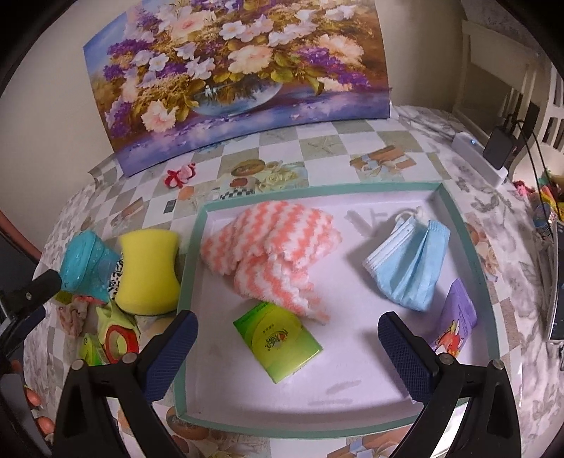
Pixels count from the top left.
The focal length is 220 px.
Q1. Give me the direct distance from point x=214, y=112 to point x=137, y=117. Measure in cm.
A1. roughly 17.4 centimeters

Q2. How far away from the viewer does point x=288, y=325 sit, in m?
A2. roughly 0.162 meters

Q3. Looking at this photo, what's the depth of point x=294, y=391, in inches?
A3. roughly 6.1 inches

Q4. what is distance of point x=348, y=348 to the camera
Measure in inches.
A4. roughly 6.6 inches

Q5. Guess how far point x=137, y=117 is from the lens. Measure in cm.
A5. roughly 30.3 centimeters

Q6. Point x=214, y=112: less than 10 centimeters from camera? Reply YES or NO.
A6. NO

